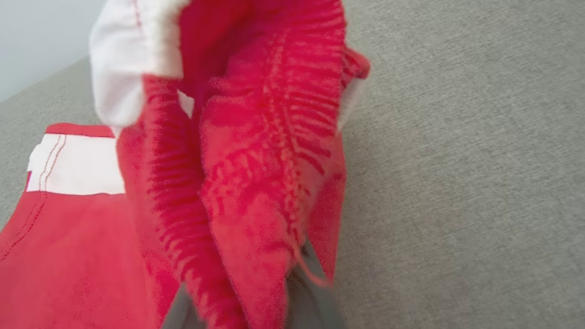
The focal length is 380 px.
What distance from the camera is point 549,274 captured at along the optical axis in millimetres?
136

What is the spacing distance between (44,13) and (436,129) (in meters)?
0.433

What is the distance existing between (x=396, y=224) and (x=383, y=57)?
0.098 metres

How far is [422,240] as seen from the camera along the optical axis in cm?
15.5

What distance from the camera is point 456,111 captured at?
182 millimetres

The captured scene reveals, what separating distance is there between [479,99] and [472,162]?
0.035 meters

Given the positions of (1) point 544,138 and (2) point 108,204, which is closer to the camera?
(1) point 544,138

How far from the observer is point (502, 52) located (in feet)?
0.639

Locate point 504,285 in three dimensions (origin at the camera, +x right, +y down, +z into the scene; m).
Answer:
(0.075, 0.043, 0.137)

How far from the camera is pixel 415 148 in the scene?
17.7 cm

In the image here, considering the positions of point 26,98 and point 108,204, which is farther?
point 26,98

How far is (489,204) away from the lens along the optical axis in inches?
6.08

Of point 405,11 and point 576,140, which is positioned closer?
point 576,140

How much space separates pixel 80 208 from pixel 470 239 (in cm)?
19.9

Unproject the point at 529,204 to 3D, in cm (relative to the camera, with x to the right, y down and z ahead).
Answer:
(9.1, 1.5, 15.1)

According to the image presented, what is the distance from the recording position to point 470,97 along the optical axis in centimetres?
18.5

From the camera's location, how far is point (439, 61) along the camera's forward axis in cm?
20.2

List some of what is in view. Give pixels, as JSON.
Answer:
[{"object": "ribbed red elastic", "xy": [238, 135]}]
